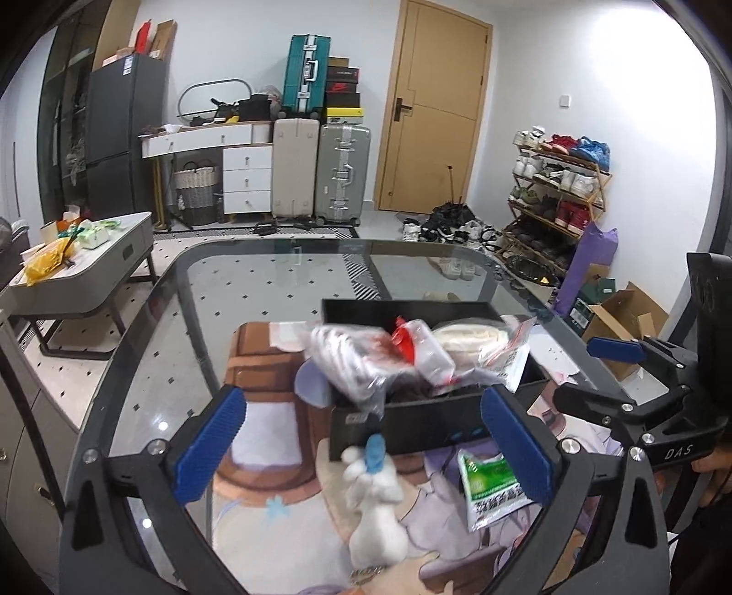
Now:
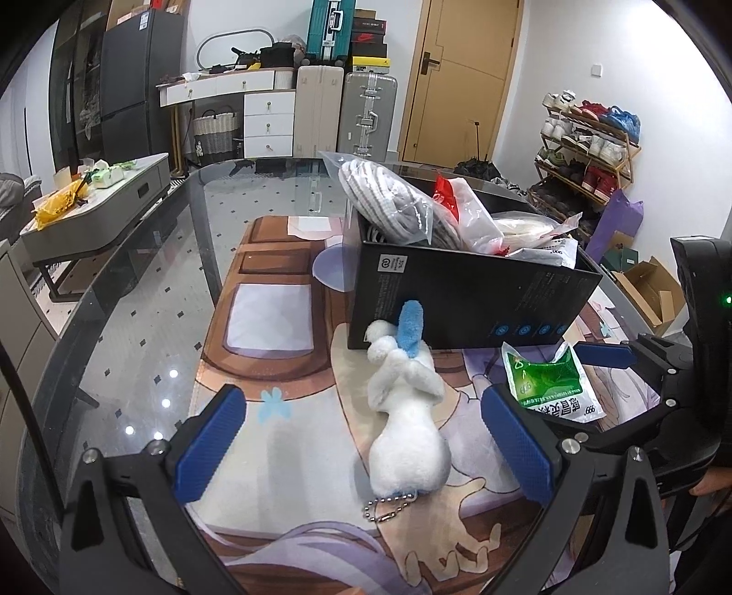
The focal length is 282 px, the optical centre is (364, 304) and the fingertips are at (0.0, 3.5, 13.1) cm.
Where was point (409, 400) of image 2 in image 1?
[375, 507]
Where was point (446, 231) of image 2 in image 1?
[402, 376]
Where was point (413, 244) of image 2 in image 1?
[371, 404]
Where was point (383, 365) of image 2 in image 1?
[355, 483]
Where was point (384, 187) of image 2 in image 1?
[346, 363]
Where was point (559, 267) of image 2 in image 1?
[505, 387]
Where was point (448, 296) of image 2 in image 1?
[404, 427]
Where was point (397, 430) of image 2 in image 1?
[367, 527]
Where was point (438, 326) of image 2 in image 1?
[399, 443]
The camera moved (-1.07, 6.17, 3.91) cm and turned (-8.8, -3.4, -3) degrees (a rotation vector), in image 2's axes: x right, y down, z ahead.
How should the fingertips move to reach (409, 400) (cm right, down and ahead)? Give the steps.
Same point in image 1: (375, 507)
Lens distortion: too large to triangulate
Depth ≈ 12.4 cm
Right of the camera ≈ 2.1 cm
Down from the camera ≈ 4.5 cm
Offset = (right, down, depth) - fingertips = (2.1, 4.5, 12.4) - (0.0, 3.5, 13.1) = (2.1, 1.0, -0.7) cm
Between the fingers? maybe
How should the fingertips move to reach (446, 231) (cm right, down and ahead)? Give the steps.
Same point in image 1: (402, 376)
Lens distortion: small
With the camera's turn undone = (402, 376) rotated by (8.8, 3.4, 3) degrees = (415, 334)
Shift in y = 334 - 231 = 103 px
Pixels from centre = 334 - 304 = 30 px
Depth = (focal length * move down - pixels from centre * move ahead) / shift = (282 * 6.17 - 30 * 3.91) / 103 = (1739.94 - 117.3) / 103 = 1622.64 / 103 = 15.8 cm
Right of the camera ≈ 4.9 cm
Down from the camera ≈ -4.3 cm
Offset = (right, down, depth) - fingertips = (4.9, -4.3, 15.8) - (0.0, 3.5, 13.1) = (4.9, -7.8, 2.7) cm
Between the fingers? no
